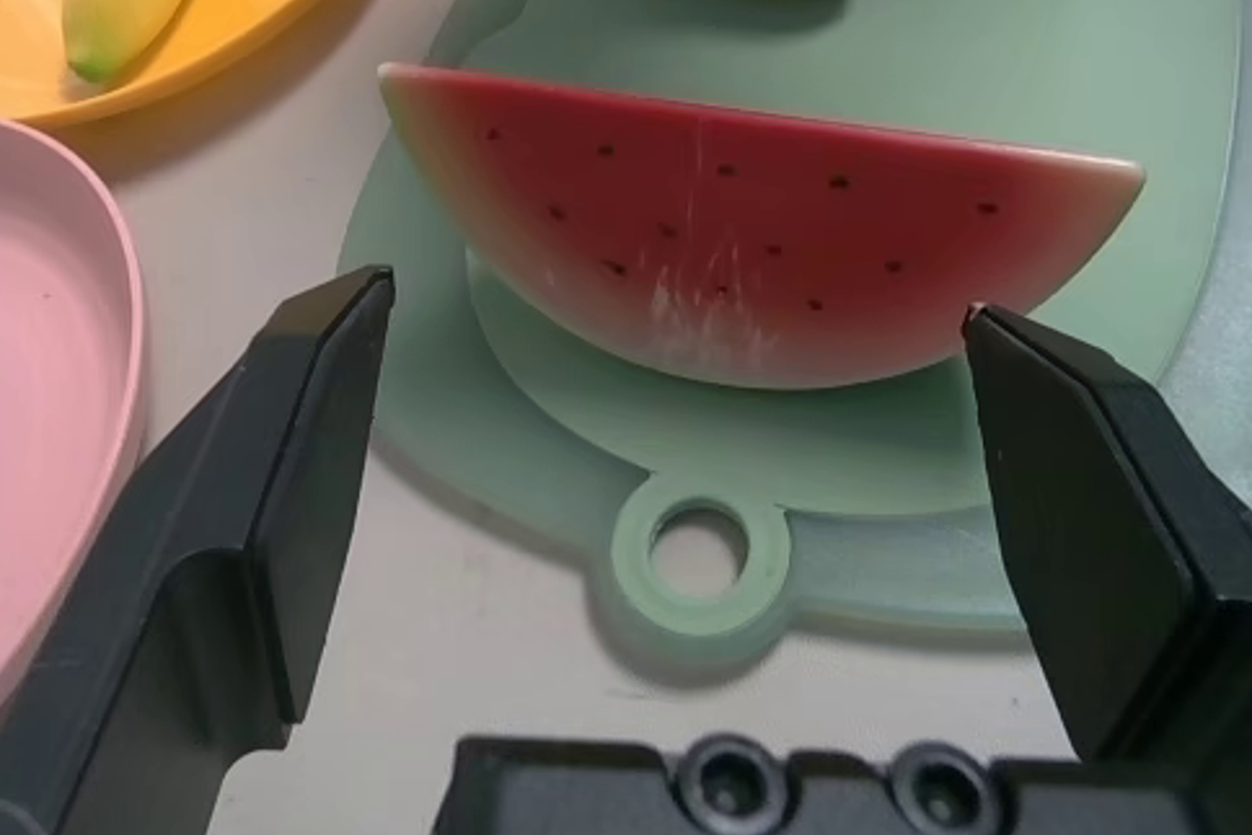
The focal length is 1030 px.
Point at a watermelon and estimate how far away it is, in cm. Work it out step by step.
Position in the image: (712, 244)
Edge pixels: (446, 207), (1054, 289)
Apparent size = sqrt((1054 - 446)^2 + (289 - 207)^2) = 614 px
Real size ≈ 11.1 cm
Depth = focal length * real size / apparent size = 1030 * 11.1 / 614 = 18.6 cm
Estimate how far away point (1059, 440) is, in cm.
10.1
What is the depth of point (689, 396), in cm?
21.3
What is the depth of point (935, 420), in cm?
20.2
